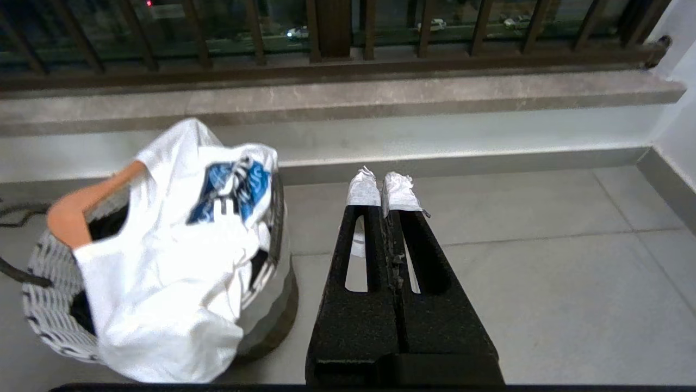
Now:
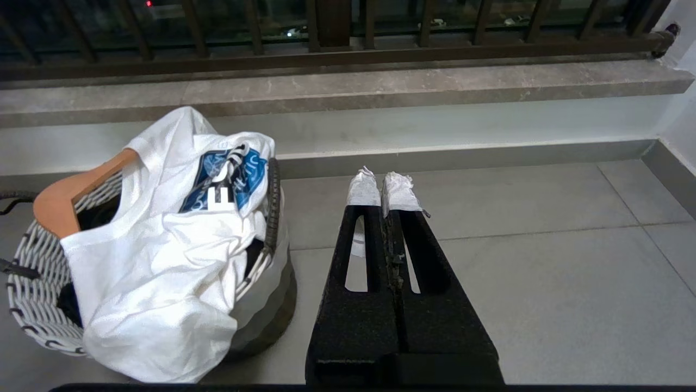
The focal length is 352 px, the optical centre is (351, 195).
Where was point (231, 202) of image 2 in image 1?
[237, 214]
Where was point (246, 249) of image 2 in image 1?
[251, 260]
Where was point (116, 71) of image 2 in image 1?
[122, 81]
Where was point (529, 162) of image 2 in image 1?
[526, 169]
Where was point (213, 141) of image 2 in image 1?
[218, 153]
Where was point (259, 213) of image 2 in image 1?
[263, 224]
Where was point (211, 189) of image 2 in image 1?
[217, 202]
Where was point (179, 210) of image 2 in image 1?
[187, 222]
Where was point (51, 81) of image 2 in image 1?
[59, 91]
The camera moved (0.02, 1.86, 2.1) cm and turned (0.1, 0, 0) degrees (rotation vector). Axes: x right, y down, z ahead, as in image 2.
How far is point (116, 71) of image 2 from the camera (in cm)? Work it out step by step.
In image 1: (122, 81)
Lens distortion: small
With the camera's turn undone = (122, 81) rotated by (-0.1, 0, 0) degrees = (122, 82)
Parallax in y = 82 - 71 = 11 px
Pixels from centre = 82 - 195 = -113 px
Depth = (focal length * move down - pixels from centre * move ahead) / parallax = (352 * 1.86 - (-113) * 2.1) / 11 = (654.72 - (-237.3)) / 11 = 892.02 / 11 = 81.1 cm
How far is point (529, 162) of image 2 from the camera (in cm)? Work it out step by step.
In image 1: (526, 169)
Lens distortion: small
With the camera's turn undone = (526, 169) rotated by (-0.1, 0, 0) degrees = (526, 170)
Parallax in y = 170 - 162 = 8 px, too small to triangulate
Depth by eye ~ 102.5 cm
